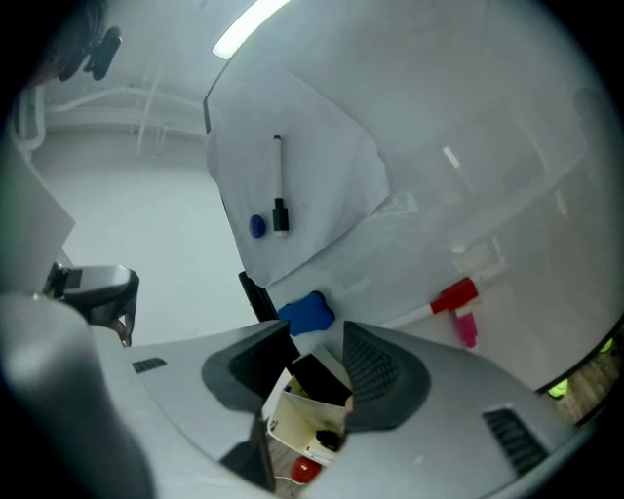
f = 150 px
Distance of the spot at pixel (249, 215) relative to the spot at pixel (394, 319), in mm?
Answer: roughly 210 mm
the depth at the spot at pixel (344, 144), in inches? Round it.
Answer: roughly 4 in
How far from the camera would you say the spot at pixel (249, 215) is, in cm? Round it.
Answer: roughly 19 cm
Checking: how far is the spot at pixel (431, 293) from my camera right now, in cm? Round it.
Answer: roughly 10 cm
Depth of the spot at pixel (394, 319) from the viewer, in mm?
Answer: roughly 114 mm
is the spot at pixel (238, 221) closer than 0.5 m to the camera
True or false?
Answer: true
